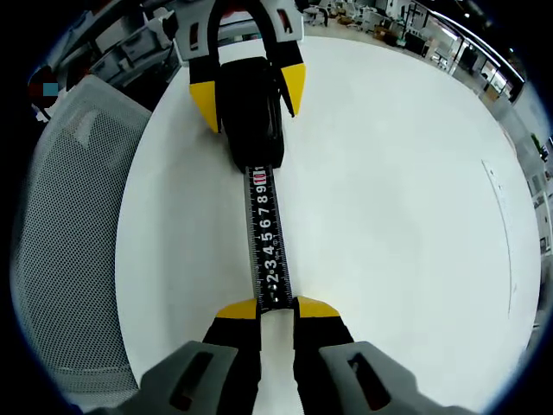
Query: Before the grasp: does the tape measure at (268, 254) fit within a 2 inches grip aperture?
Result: Yep
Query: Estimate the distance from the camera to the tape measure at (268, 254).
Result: Approx. 4.7 inches
